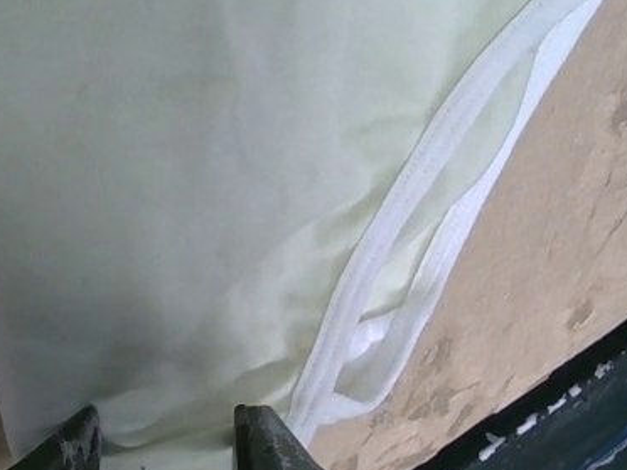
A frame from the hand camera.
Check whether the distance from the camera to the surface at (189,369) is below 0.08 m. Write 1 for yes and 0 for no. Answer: 0
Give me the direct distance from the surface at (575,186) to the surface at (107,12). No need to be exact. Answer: ~0.16 m
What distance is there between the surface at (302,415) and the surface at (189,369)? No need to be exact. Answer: ~0.04 m
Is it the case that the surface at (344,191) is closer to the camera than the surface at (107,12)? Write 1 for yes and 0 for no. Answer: 0
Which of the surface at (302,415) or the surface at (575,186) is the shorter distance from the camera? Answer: the surface at (302,415)
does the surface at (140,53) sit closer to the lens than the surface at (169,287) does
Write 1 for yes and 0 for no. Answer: 1
